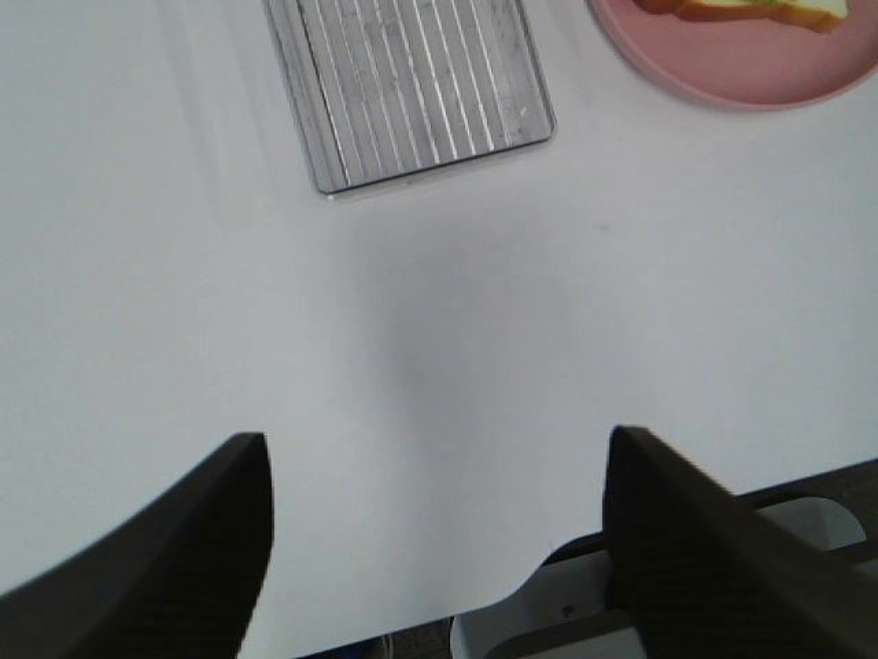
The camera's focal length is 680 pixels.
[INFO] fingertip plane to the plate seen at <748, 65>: 0.33 m
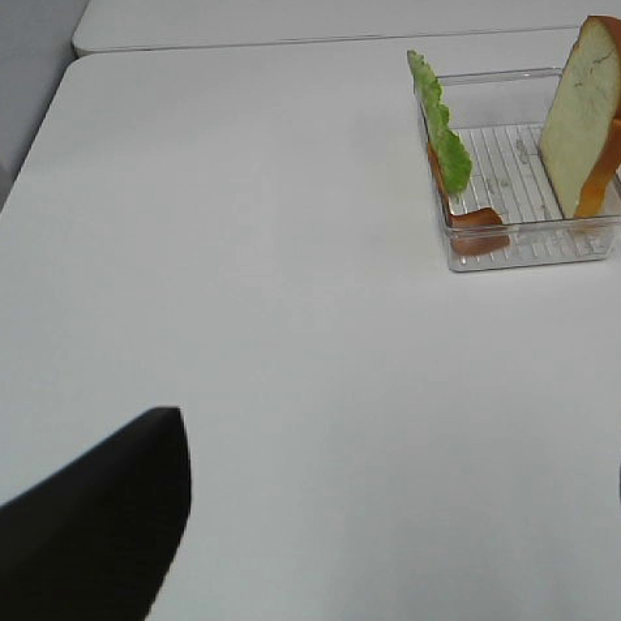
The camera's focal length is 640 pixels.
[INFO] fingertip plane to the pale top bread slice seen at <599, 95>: 0.36 m
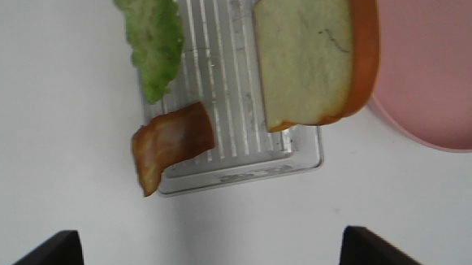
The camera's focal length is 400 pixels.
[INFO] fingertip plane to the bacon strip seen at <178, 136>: 0.22 m
